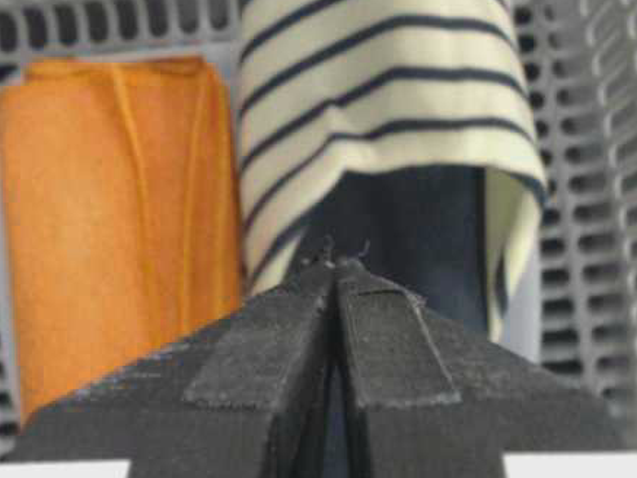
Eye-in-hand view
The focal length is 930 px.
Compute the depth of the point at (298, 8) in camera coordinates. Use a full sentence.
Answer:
The distance between the lens and the point at (298, 8) is 13 inches.
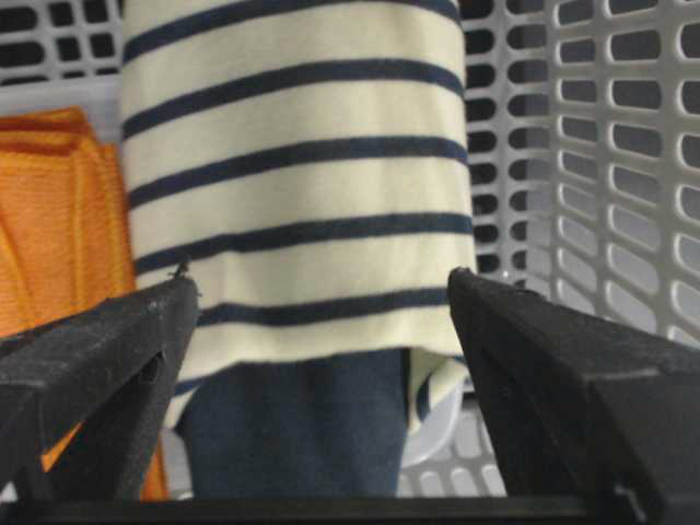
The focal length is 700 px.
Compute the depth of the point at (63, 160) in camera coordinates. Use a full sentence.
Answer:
The distance between the lens and the point at (63, 160) is 9 inches.
